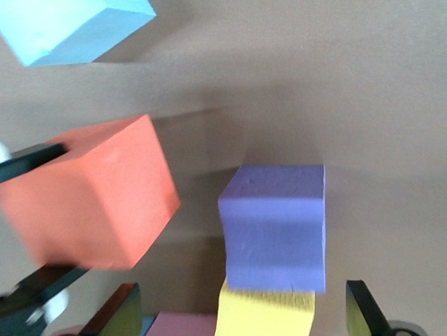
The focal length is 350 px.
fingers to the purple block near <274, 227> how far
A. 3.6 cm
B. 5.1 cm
A.
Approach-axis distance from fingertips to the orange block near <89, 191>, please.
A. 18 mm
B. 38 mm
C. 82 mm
A.
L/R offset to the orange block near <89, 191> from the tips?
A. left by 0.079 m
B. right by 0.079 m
A.
